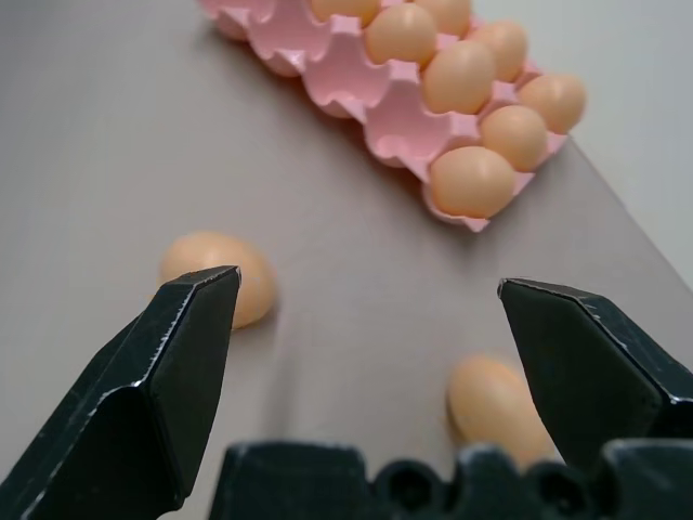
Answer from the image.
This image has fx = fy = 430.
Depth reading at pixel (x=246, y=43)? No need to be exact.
The image puts pixel (x=246, y=43) at a depth of 0.28 m.

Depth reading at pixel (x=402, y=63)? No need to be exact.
The image puts pixel (x=402, y=63) at a depth of 0.25 m.

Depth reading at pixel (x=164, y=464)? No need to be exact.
The image puts pixel (x=164, y=464) at a depth of 0.06 m.

